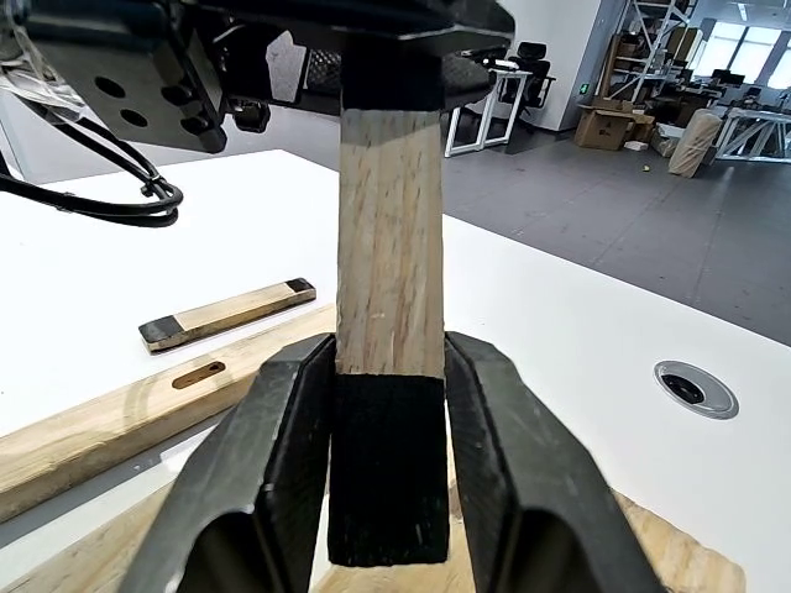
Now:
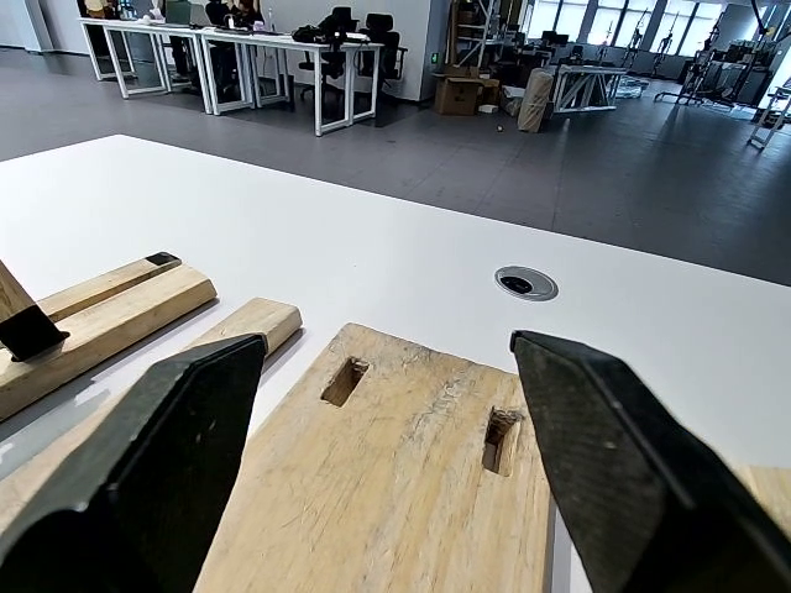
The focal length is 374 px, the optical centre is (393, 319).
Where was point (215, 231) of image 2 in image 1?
hidden
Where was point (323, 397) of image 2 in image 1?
hidden
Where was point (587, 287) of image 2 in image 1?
[778, 411]
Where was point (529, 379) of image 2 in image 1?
on the gripper
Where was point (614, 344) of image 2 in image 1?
out of view
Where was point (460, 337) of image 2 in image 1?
[606, 447]
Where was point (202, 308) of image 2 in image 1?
hidden
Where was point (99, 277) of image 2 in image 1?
[250, 297]
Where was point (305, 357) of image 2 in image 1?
hidden
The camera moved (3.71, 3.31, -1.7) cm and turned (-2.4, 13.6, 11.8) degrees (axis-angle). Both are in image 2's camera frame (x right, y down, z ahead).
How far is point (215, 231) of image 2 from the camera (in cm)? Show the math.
Same point in image 1: hidden, so can't triangulate
Depth by eye: about 38.8 cm
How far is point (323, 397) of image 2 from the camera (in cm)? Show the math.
Same point in image 1: hidden, so can't triangulate
Depth by eye: about 19.9 cm
